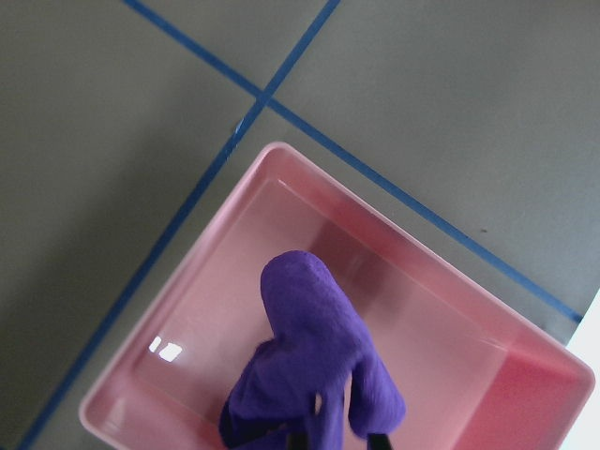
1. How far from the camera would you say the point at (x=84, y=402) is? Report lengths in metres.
0.313 metres
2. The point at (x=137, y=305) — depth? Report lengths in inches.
15.8 inches
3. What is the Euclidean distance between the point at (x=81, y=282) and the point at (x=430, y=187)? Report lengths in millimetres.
349 millimetres
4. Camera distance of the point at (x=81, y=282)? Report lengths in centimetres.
39.7 centimetres
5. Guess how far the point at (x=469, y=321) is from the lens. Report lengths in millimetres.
437 millimetres
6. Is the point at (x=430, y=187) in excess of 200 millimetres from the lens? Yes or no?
yes
